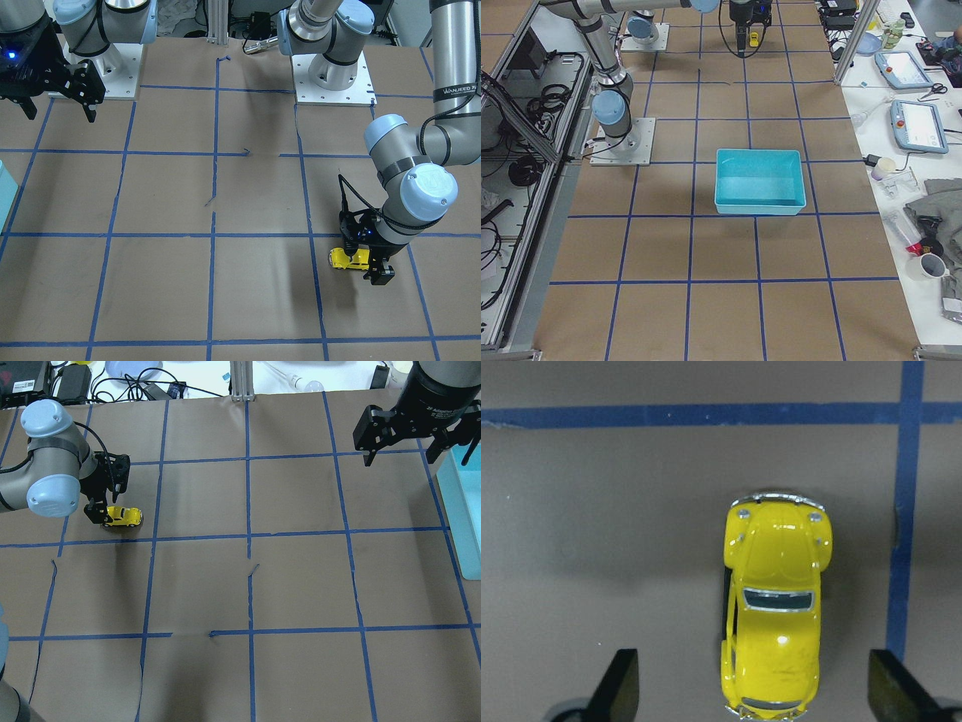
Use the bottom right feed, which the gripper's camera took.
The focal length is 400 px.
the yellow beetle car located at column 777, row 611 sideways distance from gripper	1.1 cm to the right.
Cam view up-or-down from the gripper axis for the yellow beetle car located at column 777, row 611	Up.
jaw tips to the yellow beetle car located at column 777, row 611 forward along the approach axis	0.7 cm.
